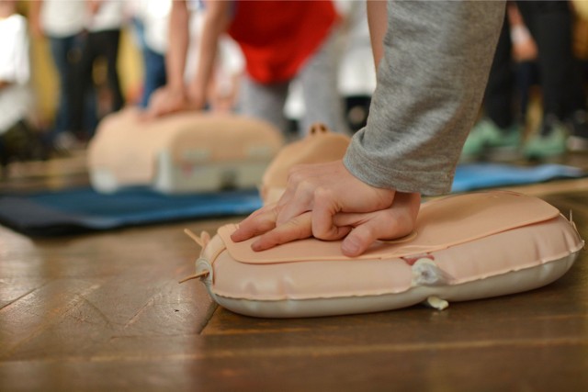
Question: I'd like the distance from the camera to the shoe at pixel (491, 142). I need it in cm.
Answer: 434.1 cm

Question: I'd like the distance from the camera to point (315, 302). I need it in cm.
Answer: 181.5 cm

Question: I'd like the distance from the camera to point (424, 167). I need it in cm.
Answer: 182.2 cm

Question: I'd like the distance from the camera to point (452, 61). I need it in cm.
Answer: 178.7 cm

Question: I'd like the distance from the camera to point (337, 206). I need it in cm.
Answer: 184.1 cm

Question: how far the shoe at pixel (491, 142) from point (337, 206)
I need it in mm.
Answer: 2601 mm

